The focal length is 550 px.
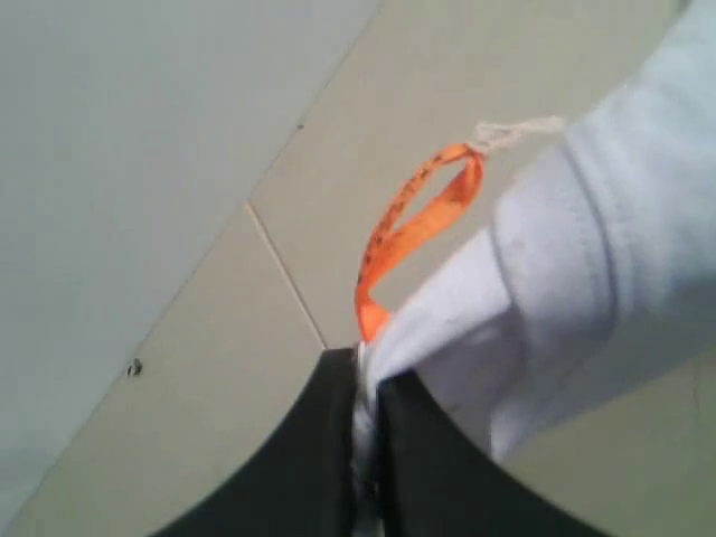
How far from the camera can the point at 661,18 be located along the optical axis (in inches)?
15.27

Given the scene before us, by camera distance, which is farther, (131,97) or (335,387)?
(131,97)

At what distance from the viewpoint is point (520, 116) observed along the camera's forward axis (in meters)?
0.46

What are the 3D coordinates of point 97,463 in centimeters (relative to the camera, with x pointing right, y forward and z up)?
(-43.4, 93.5, -37.0)

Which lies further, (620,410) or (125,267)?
(125,267)

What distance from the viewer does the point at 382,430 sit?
0.09 meters

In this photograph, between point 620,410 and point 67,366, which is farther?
point 67,366

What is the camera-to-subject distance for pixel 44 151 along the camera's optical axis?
0.54 metres

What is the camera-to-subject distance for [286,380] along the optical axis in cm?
62.9

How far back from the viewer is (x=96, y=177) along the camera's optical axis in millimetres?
587

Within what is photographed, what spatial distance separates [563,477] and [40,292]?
24.41 inches

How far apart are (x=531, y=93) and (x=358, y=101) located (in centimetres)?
19.7

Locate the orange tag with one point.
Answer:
(416, 224)

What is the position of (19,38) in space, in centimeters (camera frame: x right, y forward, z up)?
(-27.1, 44.7, 16.5)

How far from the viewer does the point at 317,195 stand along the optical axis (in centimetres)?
61.9

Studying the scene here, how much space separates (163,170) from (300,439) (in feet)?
1.92

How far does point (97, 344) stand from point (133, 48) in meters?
0.49

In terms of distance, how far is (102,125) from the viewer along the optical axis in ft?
1.78
